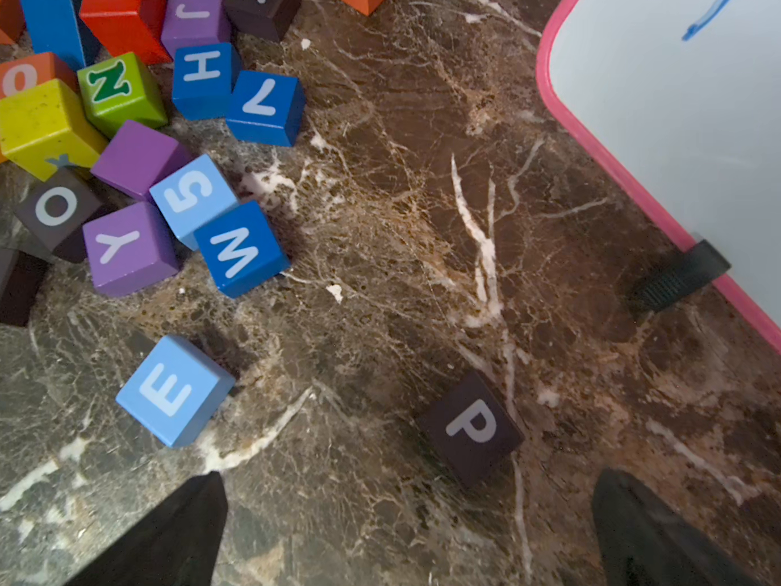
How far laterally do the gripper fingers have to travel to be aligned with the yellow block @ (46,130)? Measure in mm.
155 mm left

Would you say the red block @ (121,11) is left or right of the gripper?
Left

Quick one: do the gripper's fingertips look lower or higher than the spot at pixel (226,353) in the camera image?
Lower

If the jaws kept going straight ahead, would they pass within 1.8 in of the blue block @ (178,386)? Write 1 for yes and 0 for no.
0

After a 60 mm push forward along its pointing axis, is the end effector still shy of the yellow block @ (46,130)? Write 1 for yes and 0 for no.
1

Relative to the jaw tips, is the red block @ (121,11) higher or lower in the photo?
Higher

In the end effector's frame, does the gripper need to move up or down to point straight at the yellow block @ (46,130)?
Up

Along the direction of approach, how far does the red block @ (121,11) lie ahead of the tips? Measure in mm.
Approximately 154 mm

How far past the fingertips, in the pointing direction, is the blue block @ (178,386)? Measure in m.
Approximately 0.052 m

